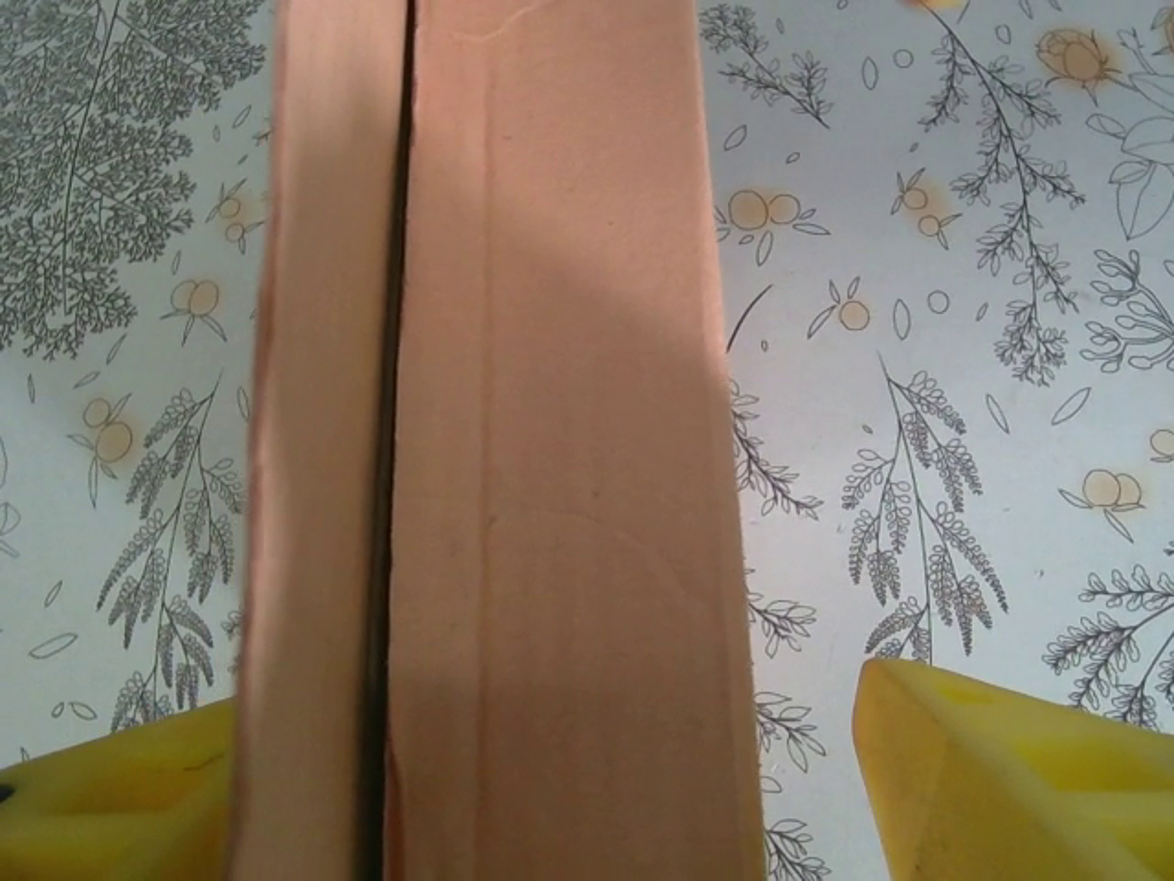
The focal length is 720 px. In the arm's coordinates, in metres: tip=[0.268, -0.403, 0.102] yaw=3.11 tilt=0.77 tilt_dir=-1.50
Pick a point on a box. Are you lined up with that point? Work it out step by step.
Box: at (567, 459)
Going straight down, the gripper lands at: (607, 703)
Offset right in the picture ≈ -0.002 m
Offset up in the picture ≈ 0.026 m
Picture right, in the arm's axes = (cos(yaw), sin(yaw)) = (cos(3.11), sin(3.11)) = (-1.000, 0.032)
Picture up, in the arm's axes = (-sin(yaw), cos(yaw)) = (-0.032, -1.000)
Move = offset right · picture right + offset up · picture up = -0.002 · (-1.000, 0.032) + 0.026 · (-0.032, -1.000) = (0.001, -0.026) m
New position = tip + move = (0.268, -0.403) + (0.001, -0.026) = (0.269, -0.429) m
Distance to move = √(0.001² + (-0.026)²) = 0.026 m
Lined up (within 0.02 m)? 0.026 ≥ 0.02, so no
